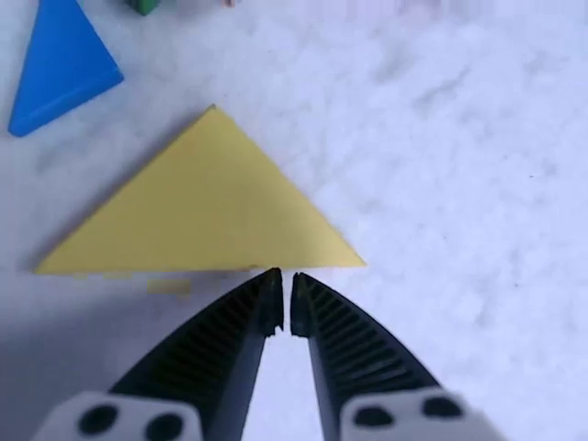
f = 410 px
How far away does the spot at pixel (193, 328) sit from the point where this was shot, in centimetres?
Estimated at 10.3 centimeters.
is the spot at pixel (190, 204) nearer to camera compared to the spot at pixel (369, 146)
yes
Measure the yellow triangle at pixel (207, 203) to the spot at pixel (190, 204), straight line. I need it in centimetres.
Somewhere around 0.5 centimeters.
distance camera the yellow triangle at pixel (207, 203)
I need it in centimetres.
12.6 centimeters.
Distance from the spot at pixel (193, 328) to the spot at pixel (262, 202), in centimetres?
Somewhere around 4.5 centimeters.
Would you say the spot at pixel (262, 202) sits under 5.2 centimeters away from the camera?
no
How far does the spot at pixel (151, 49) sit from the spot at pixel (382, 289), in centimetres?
~10.9 centimeters
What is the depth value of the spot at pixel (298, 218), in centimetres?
The spot at pixel (298, 218) sits about 13.3 centimeters away.
